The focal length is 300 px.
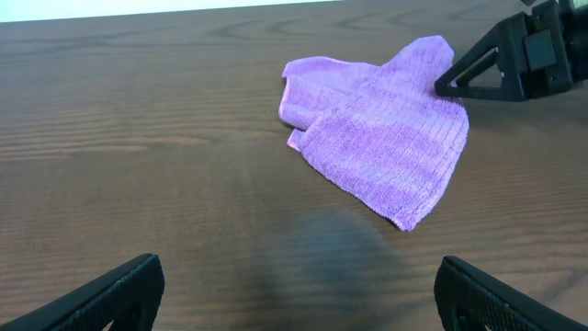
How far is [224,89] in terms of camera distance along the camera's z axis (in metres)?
0.369

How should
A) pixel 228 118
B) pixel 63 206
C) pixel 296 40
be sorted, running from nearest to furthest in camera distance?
pixel 63 206 < pixel 228 118 < pixel 296 40

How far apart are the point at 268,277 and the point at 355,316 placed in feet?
0.213

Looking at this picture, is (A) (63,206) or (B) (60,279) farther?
(A) (63,206)

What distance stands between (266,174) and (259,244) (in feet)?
0.232

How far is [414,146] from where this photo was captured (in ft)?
0.967

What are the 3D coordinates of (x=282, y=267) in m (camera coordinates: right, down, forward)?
(-0.010, 0.075, 0.221)

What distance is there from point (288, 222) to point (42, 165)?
250 millimetres

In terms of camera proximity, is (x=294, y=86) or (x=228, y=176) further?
(x=294, y=86)

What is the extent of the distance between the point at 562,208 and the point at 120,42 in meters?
0.580

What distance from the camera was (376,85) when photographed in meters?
0.359

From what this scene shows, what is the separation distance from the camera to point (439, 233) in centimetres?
23.8

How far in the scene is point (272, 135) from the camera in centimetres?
31.4

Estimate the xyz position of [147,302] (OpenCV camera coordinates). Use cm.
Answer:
(-4.4, 4.0, 8.7)

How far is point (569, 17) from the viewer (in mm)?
220

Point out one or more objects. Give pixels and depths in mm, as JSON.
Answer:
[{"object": "cloth", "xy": [386, 156], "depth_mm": 288}]

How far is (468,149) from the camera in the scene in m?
0.300

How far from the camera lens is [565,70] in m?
0.217
